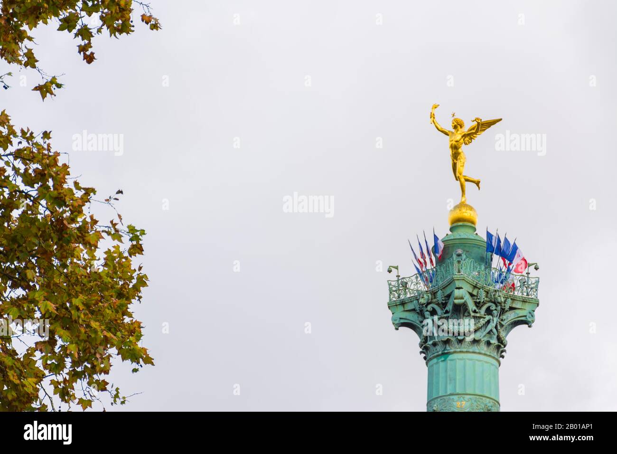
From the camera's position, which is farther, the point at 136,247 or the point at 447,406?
the point at 447,406

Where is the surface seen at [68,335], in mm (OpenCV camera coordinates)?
(-3642, 1650, 19859)

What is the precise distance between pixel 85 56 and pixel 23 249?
403 cm

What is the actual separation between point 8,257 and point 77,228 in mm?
1134

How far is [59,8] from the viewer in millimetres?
21281

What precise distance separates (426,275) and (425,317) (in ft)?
5.03

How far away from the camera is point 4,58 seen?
22.0 metres

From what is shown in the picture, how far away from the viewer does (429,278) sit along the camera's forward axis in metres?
44.1

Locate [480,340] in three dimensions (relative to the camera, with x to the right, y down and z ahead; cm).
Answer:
(558, 368, 4262)

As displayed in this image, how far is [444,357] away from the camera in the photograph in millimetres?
42844

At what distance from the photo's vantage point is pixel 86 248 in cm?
2061

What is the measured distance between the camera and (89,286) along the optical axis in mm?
20812

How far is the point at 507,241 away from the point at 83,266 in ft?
82.1

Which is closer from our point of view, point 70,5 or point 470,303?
point 70,5

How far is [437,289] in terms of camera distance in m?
43.4

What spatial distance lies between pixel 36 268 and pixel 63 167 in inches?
63.4

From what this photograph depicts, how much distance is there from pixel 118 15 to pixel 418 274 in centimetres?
2421

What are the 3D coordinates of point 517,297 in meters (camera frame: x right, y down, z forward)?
(6.95, 2.34, 43.56)

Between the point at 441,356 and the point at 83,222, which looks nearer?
the point at 83,222

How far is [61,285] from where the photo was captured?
20.2m

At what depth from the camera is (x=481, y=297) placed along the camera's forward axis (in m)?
42.9
